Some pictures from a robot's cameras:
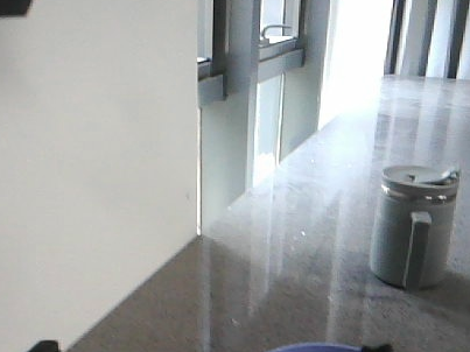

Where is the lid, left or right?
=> right
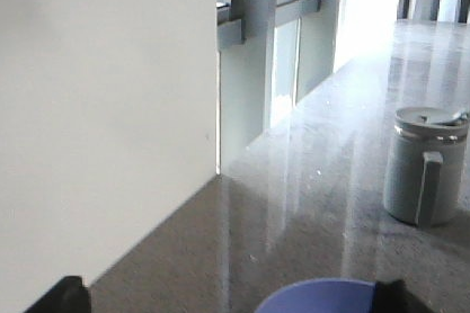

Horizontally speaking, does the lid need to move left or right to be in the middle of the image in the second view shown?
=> left
